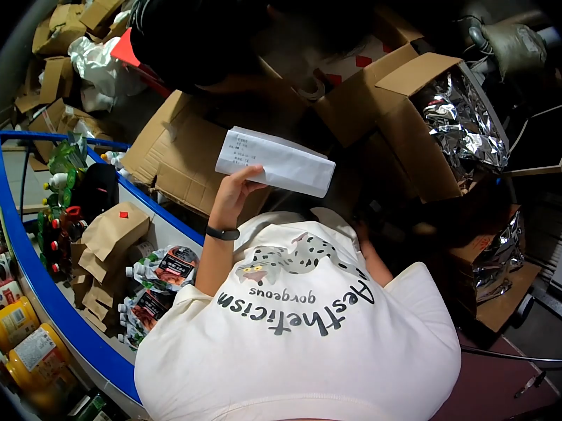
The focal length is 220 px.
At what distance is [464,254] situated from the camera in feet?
1.76

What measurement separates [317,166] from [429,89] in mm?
512

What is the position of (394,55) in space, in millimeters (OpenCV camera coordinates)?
(475, -666, 643)

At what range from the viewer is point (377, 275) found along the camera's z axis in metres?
0.44

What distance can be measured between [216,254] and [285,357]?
0.26 metres

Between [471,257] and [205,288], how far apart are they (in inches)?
31.28

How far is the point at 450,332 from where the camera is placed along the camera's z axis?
0.580 ft

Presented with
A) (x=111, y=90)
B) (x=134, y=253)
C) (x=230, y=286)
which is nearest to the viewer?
(x=230, y=286)

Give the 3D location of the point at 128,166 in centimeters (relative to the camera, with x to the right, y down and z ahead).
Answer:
(-69.6, -20.6, 78.8)

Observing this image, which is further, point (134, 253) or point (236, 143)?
point (134, 253)

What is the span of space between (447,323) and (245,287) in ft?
0.92

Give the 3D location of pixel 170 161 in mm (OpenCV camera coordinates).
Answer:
(-426, -193, 741)

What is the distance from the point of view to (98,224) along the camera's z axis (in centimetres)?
50.9

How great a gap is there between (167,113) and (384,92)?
958 mm

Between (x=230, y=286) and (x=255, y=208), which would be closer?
(x=230, y=286)

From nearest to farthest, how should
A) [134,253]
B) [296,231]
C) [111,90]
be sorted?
[296,231]
[134,253]
[111,90]

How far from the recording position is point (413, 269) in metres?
0.34

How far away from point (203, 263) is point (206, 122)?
2.015ft

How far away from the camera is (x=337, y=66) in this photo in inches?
33.40

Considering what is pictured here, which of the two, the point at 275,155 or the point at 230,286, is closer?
the point at 230,286

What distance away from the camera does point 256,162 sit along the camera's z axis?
389mm

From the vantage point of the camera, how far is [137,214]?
0.63m

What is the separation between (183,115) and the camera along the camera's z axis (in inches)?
31.32
